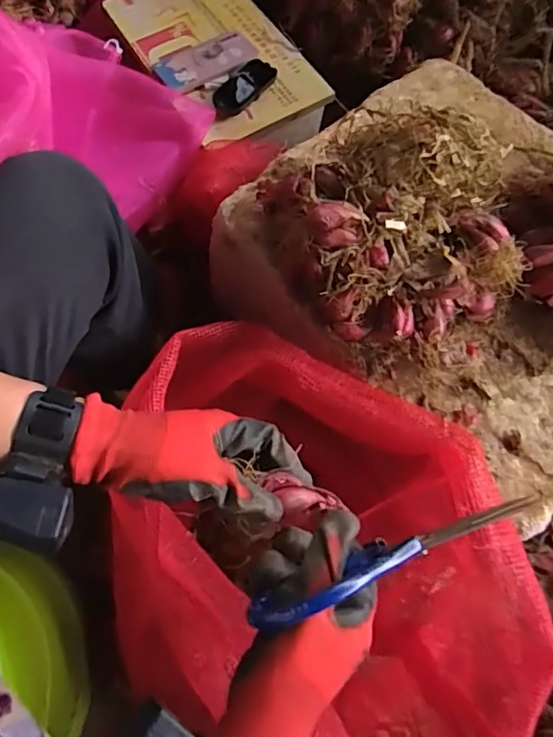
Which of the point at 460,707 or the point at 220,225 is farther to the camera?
the point at 220,225

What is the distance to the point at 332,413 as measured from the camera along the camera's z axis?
52.7 cm

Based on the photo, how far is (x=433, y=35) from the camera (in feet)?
2.909

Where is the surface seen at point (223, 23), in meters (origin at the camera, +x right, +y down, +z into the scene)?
(-0.099, -0.626, 0.854)

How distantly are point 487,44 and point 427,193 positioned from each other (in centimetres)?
64.4

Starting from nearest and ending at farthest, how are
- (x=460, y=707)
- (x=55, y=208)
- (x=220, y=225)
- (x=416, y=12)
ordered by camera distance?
(x=55, y=208) < (x=460, y=707) < (x=220, y=225) < (x=416, y=12)

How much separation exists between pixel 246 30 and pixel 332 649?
2.986 feet

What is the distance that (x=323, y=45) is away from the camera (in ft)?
2.942

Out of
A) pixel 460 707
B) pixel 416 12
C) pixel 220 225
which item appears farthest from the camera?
pixel 416 12

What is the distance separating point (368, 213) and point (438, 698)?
38.6cm

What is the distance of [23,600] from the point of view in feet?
1.999

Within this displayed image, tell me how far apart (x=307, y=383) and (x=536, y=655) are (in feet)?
0.823

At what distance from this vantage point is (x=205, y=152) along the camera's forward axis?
28.08 inches

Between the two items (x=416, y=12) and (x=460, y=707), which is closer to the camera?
(x=460, y=707)

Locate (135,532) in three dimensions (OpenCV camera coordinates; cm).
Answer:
(-15.4, 16.1, 58.1)

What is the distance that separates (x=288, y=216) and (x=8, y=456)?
0.324 meters

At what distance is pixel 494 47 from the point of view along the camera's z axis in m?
0.923

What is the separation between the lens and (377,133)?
18.52 inches

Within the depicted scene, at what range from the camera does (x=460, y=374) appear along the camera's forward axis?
1.837 ft

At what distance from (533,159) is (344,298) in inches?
13.41

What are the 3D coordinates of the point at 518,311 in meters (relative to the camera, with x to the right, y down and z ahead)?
(0.252, -0.073, 0.608)

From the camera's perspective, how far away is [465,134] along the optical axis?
468mm
